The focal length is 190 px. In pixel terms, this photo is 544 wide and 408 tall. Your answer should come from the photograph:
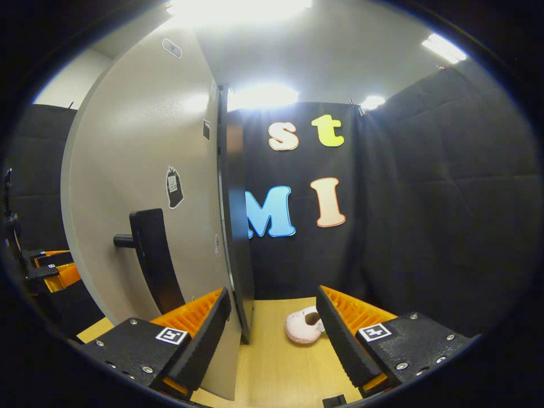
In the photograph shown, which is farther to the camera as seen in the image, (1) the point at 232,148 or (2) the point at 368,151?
(2) the point at 368,151

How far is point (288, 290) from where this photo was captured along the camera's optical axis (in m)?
0.88

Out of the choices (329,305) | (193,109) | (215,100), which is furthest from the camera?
(215,100)

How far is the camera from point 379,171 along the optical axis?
847mm

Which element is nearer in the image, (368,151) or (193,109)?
(193,109)

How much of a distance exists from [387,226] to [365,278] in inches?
13.82

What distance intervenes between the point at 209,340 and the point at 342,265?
96.7 cm

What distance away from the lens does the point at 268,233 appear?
925mm

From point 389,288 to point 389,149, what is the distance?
81.6 centimetres

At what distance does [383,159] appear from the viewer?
82.4 cm

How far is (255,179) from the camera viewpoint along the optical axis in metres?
0.97

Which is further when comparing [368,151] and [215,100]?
[368,151]

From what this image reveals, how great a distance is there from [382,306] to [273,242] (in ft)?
2.40

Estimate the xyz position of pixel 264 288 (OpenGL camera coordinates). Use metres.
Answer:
(-0.041, -0.514, -0.883)

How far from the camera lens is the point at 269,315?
633 millimetres

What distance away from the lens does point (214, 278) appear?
0.971 ft

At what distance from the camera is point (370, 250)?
0.84m

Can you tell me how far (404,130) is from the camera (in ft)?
2.22

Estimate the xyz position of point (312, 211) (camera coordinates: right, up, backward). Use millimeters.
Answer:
(215, -46, -944)

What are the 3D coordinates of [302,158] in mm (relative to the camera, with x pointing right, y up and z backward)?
(176, 296, -999)

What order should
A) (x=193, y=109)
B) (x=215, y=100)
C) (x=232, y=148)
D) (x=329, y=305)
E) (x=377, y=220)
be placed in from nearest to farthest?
(x=329, y=305) → (x=193, y=109) → (x=215, y=100) → (x=232, y=148) → (x=377, y=220)

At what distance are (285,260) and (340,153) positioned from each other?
2.504 feet

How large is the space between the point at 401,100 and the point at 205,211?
1.11 m
